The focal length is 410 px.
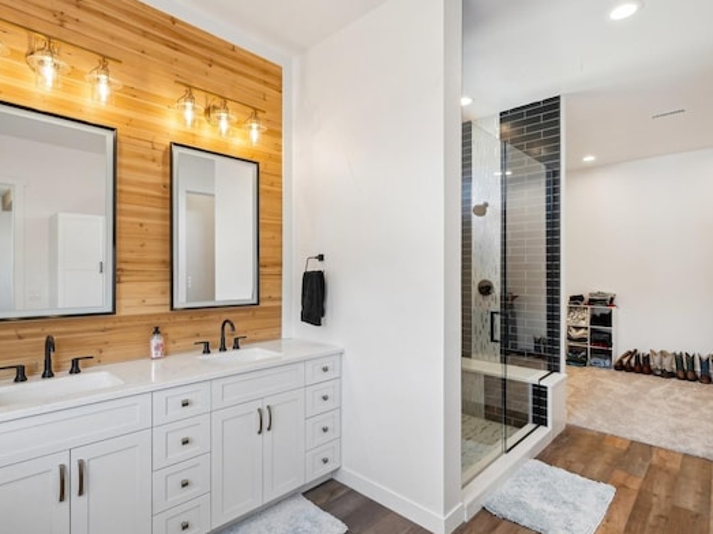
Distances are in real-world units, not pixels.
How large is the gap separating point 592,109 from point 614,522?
11.8ft

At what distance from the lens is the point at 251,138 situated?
8.95 ft

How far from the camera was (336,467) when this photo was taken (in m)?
2.61

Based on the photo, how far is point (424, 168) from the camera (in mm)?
2207

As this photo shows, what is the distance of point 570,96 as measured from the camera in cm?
377

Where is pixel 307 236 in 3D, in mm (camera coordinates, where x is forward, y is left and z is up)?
(2942, 361, 222)

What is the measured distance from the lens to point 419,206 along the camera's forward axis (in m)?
2.24

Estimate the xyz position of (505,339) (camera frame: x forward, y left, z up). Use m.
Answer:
(3.32, -1.20, -0.59)

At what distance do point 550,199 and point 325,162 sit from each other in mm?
2266

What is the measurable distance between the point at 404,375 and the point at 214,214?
5.03 feet

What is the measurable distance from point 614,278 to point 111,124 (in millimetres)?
6518

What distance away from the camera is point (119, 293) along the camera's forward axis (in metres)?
2.18

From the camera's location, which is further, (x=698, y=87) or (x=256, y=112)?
(x=698, y=87)

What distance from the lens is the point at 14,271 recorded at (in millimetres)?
1838

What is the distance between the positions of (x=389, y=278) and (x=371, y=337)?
1.28 ft

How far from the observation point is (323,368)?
255cm

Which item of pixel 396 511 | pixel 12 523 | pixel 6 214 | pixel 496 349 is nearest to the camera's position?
pixel 12 523

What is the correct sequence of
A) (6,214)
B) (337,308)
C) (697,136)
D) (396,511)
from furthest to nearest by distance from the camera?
(697,136) > (337,308) > (396,511) > (6,214)

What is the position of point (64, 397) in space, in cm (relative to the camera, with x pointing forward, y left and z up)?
(160, 118, -53)

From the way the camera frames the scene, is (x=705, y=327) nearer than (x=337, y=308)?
No

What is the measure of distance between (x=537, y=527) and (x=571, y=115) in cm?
381

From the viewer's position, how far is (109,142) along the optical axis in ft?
6.99

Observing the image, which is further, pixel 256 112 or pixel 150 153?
pixel 256 112
